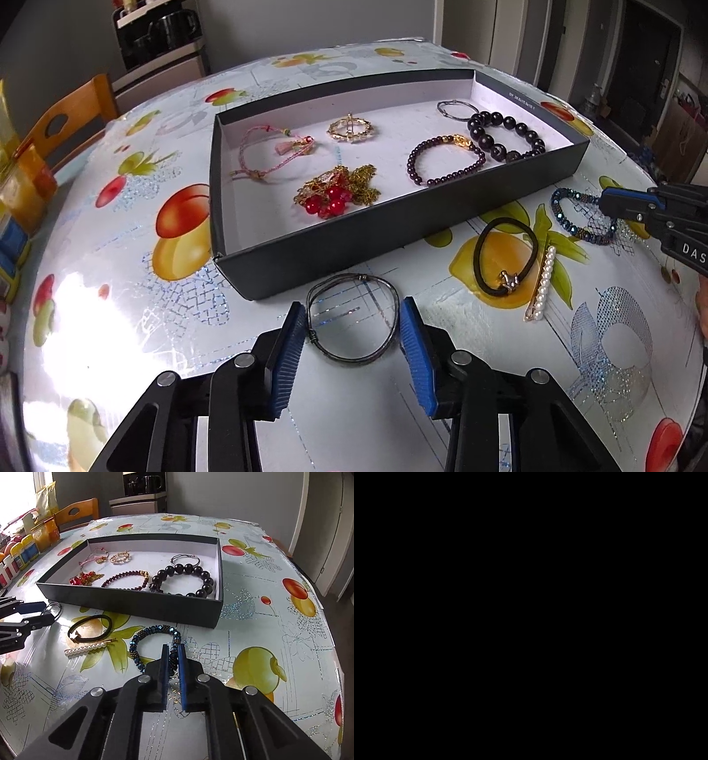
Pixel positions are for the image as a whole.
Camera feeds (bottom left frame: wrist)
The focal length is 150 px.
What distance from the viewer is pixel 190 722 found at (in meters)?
0.10

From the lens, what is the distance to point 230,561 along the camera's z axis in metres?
0.26

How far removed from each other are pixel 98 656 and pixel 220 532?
1.367 feet

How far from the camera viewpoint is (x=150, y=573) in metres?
0.23

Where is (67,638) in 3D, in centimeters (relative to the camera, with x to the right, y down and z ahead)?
(-13.6, 2.9, 15.3)

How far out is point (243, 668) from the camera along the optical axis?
0.13 metres

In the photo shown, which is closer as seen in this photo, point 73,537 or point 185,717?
point 185,717

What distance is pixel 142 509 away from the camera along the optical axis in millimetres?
894

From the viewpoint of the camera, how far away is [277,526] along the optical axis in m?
1.02

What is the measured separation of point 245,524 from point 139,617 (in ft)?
1.81

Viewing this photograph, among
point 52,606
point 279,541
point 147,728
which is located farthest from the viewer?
point 279,541

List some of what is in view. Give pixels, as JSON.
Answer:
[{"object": "blue beaded bracelet", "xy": [148, 632]}]

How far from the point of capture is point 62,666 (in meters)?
0.13

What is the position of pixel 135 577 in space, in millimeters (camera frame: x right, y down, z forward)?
(-63, -58, 222)

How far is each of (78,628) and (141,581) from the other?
0.367ft

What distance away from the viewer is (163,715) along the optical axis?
106 millimetres

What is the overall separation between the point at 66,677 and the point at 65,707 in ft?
0.11

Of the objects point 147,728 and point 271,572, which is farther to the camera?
point 271,572
